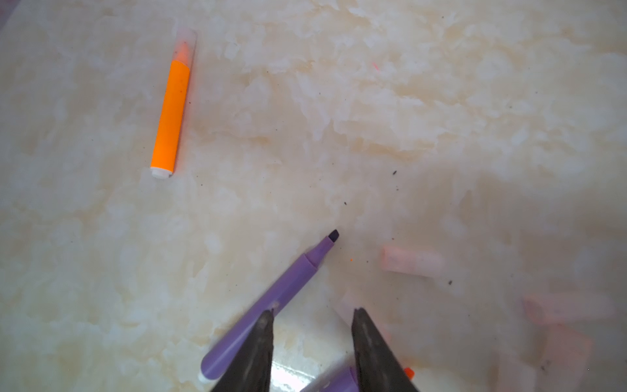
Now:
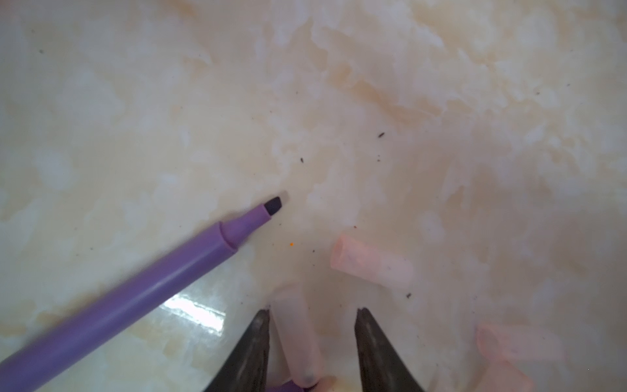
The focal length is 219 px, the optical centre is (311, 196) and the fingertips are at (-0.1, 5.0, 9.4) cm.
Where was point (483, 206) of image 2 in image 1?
[493, 201]
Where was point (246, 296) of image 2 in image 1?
[329, 301]
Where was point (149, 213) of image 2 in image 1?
[262, 257]
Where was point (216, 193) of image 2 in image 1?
[297, 236]
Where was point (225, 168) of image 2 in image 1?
[300, 220]
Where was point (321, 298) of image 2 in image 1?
[381, 295]
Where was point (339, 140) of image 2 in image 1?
[366, 184]
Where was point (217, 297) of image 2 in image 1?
[310, 304]
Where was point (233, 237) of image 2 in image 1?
[314, 259]
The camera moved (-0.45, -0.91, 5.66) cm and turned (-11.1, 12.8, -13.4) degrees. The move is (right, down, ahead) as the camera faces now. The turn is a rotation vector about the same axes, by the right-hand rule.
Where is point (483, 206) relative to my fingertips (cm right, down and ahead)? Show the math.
Match in image 1: (493, 201)
Lens distortion: small
Corrected for the turn = (493, 201) rotated by (11.1, -12.8, 13.4) degrees = (422, 192)
Disparity in x = 422 - 483 = -61 px
Pixels from centre = 422 - 311 = 111 px
Depth = (focal length × move right - pixels from centre × move ahead) / disparity = (219 × (-0.45) - 111 × 5.66) / (-61) = (-98.55 - 628.26) / (-61) = -726.81 / (-61) = 11.9 cm
Right of the camera = (x - centre x) × depth / focal length = (483 - 311) × 11.9 / 219 = 9.3 cm
Down from the camera = (y - centre y) × depth / focal length = (206 - 196) × 11.9 / 219 = 0.5 cm
From the fingertips = (right, down, depth) - fingertips = (9.3, 0.5, 11.9) - (-0.1, 5.0, 9.4) = (9.4, -4.5, 2.5) cm
Between the fingers? no
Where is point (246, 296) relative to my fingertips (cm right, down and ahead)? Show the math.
Match in image 1: (329, 301)
Lens distortion: small, but non-square pixels can throw off triangulation
Estimated depth ≈ 10.2 cm
Right of the camera ≈ -3.0 cm
Down from the camera ≈ 4.3 cm
From the fingertips = (right, down, depth) - fingertips = (-3.0, 4.3, 10.2) - (-0.1, 5.0, 9.4) = (-2.9, -0.7, 0.8) cm
Between the fingers? maybe
